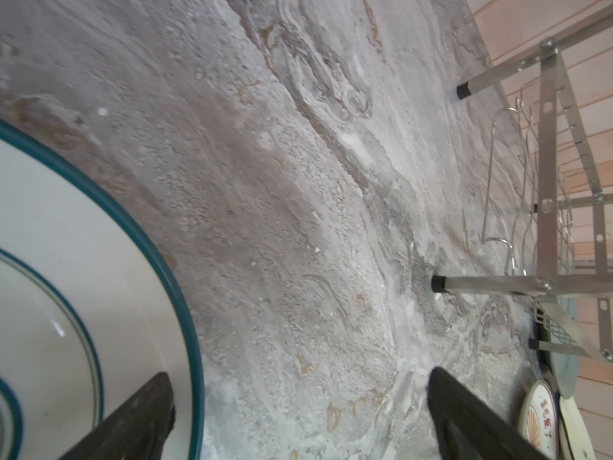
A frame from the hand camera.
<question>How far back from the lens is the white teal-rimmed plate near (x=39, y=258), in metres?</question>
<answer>0.088 m</answer>
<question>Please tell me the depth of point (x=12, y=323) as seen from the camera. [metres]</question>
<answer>0.084 m</answer>
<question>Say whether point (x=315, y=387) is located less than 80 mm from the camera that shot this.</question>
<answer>no</answer>
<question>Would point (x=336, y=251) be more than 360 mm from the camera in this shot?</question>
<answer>no</answer>
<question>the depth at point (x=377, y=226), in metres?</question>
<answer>0.209 m</answer>
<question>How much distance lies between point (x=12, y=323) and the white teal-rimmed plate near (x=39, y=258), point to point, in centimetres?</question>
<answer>2.2 cm</answer>
